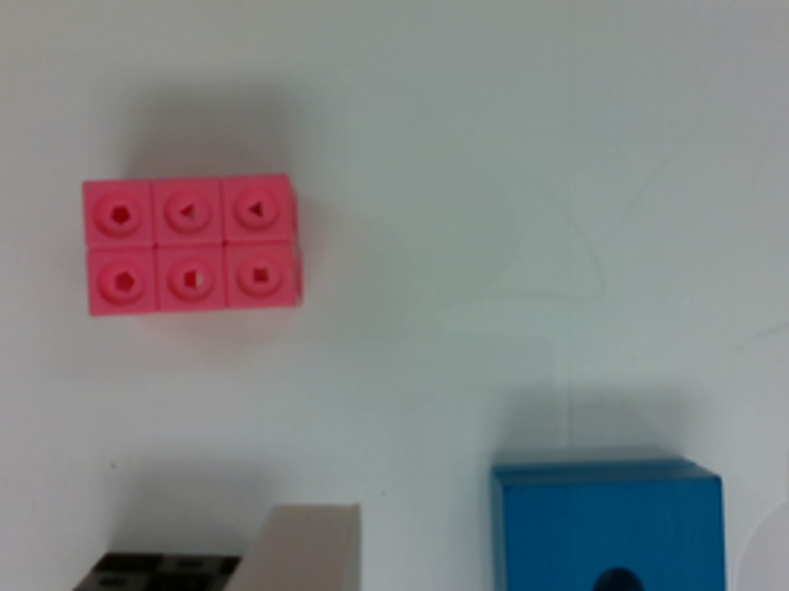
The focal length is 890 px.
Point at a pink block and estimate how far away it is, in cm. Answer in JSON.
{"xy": [118, 209], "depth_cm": 26.4}
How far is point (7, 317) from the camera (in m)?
0.30
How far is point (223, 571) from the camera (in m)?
0.29
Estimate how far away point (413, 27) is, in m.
0.30
